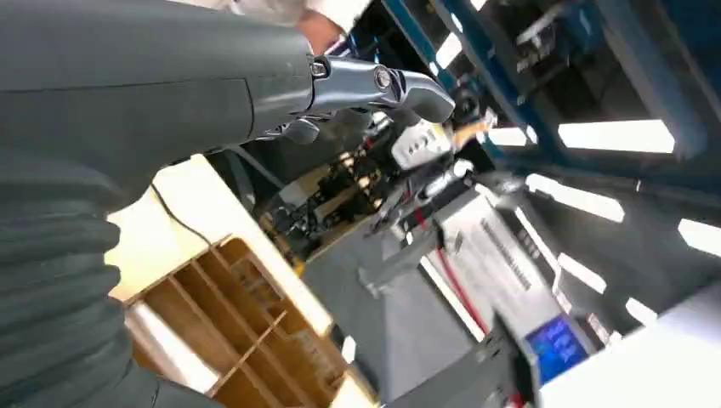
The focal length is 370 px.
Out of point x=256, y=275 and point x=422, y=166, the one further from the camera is point x=422, y=166.
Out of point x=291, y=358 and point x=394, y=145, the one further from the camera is point x=394, y=145.
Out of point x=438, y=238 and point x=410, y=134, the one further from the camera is point x=438, y=238.
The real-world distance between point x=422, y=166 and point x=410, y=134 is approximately 20 cm.
